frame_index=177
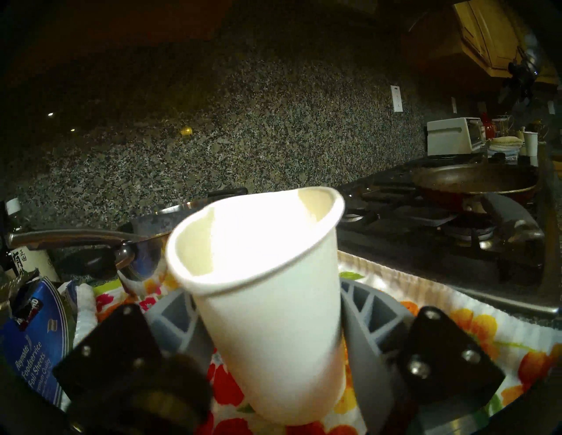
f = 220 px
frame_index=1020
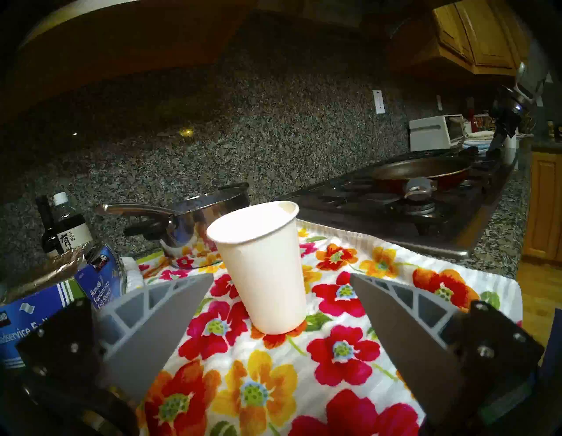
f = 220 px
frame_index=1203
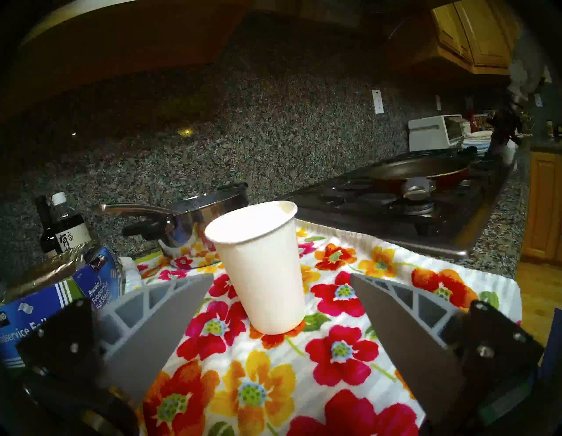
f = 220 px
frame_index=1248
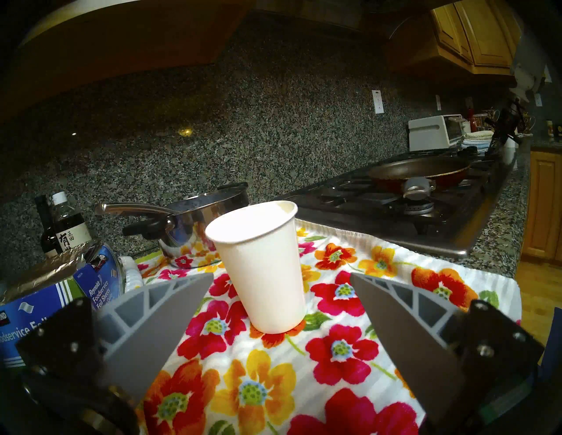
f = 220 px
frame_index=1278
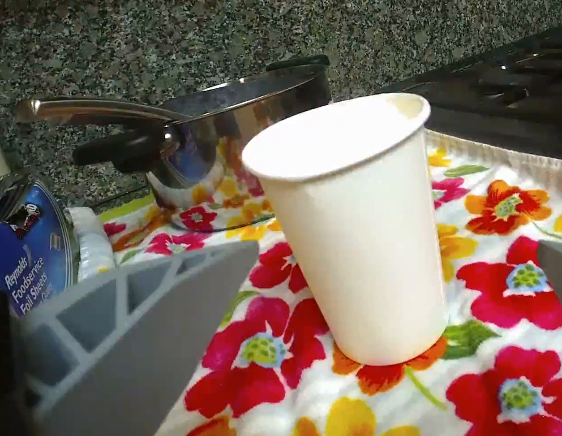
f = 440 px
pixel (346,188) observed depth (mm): 152
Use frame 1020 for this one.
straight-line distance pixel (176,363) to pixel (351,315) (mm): 167
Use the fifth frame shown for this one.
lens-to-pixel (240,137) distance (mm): 353
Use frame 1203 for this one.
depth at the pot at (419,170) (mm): 483
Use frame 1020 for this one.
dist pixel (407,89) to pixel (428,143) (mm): 342
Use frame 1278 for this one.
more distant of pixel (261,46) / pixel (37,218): pixel (261,46)
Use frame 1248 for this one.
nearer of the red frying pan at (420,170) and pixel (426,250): pixel (426,250)
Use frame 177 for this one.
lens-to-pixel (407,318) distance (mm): 71
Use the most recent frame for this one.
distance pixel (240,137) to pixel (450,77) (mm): 373
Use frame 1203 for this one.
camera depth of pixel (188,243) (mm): 345
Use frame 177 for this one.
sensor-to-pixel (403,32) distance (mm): 777
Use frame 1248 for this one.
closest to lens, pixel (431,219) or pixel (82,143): pixel (431,219)
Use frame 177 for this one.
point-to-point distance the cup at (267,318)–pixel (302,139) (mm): 607
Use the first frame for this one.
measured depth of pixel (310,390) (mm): 84
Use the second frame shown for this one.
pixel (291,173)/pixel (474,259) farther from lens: pixel (291,173)
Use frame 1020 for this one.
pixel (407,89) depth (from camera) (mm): 1077
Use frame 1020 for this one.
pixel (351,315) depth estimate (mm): 192
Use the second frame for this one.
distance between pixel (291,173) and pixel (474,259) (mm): 603
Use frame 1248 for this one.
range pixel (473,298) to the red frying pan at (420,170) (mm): 414
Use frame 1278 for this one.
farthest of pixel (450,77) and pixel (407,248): pixel (450,77)
